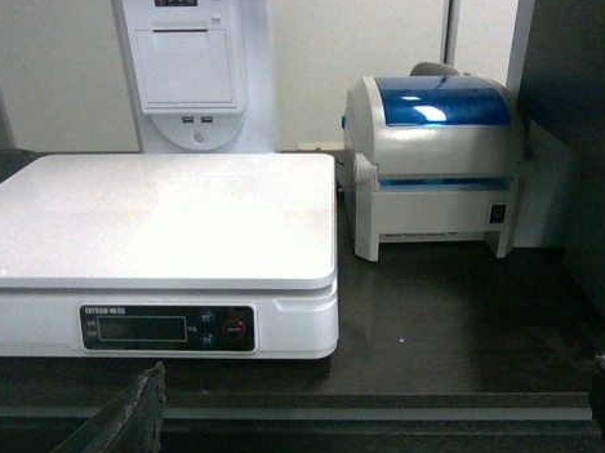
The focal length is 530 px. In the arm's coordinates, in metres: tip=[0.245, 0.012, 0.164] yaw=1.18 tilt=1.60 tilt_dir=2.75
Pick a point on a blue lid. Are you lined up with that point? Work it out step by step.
Blue lid: at (436, 164)
Spot straight below the gripper: below the image
Gap right in the image ~ 0.095 m
Gap up in the image ~ 0.422 m
Image right, in the arm's axes = (cos(yaw), sin(yaw)) = (cos(1.18), sin(1.18)) = (0.381, 0.925)
Image up, in the arm's axes = (-sin(yaw), cos(yaw)) = (-0.925, 0.381)
Move = gap right * image right + gap up * image up = 0.095 * (0.381, 0.925) + 0.422 * (-0.925, 0.381) = (-0.354, 0.249) m
Target = tip + move = (0.245, 0.012) + (-0.354, 0.249) = (-0.109, 0.261) m
Length of the move = sqrt((-0.354)**2 + 0.249**2) = 0.433 m
Lined up (within 0.02 m)? 0.433 >= 0.02, so no
